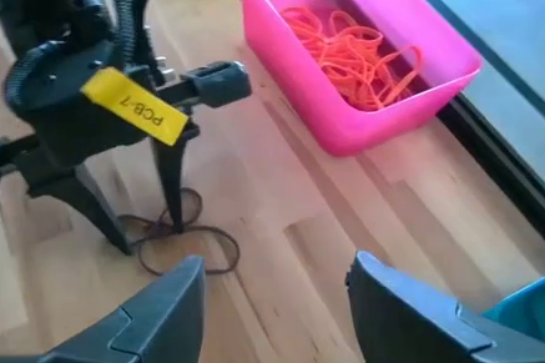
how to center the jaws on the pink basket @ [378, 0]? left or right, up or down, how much Right 113 millimeters; up 100 millimeters.
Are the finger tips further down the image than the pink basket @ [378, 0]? Yes.
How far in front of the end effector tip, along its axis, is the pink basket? 317 millimeters.
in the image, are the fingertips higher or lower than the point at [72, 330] Higher.
